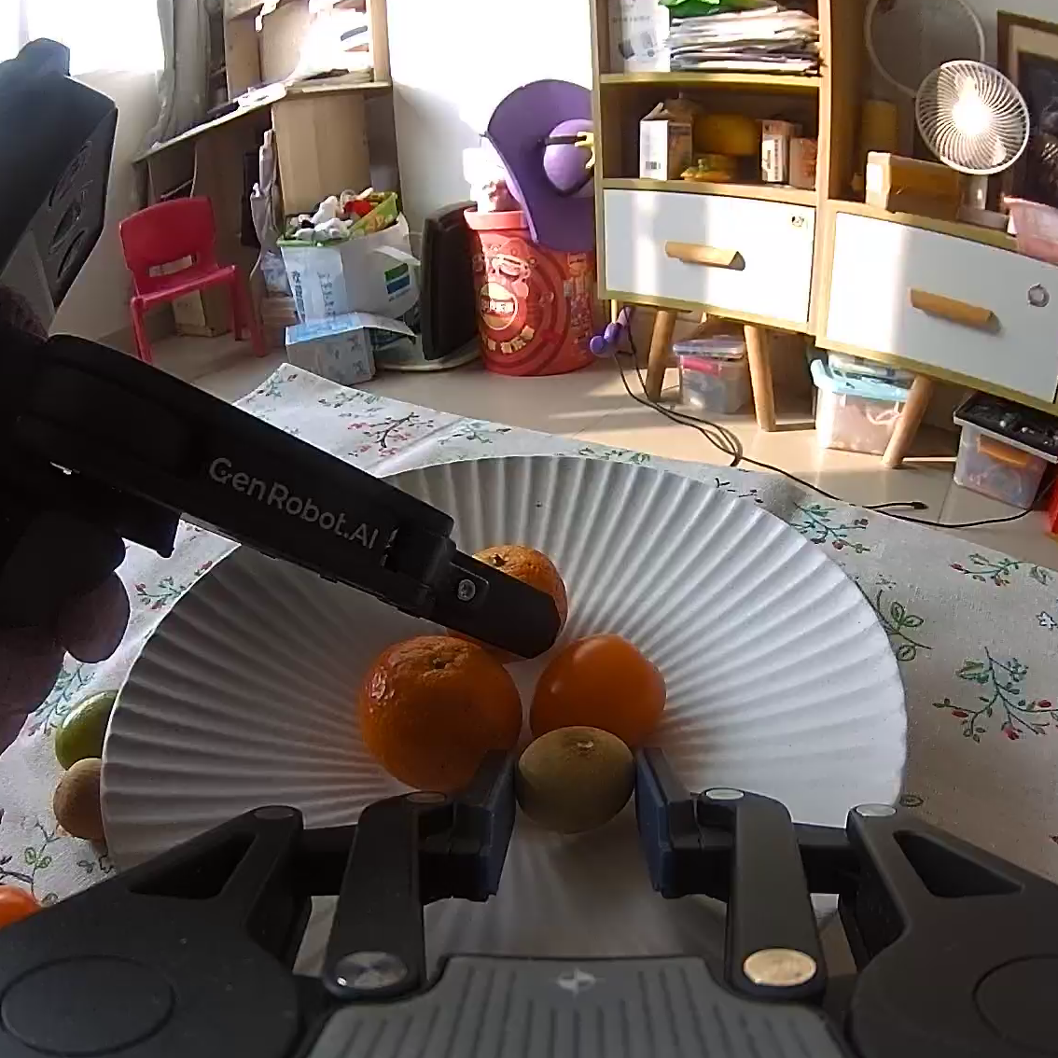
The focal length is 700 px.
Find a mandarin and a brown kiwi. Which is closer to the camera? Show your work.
Mandarin: pixel (436, 702), depth ≈ 16.4 cm
Brown kiwi: pixel (576, 777), depth ≈ 13.1 cm
Depths: 13.1 < 16.4
Closer to the camera: brown kiwi
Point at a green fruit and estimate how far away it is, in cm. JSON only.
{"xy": [83, 730], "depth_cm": 18.0}
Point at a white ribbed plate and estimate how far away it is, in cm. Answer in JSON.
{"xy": [233, 714], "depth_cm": 17.8}
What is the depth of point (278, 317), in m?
1.579
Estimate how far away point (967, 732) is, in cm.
19.0
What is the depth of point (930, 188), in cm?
73.1
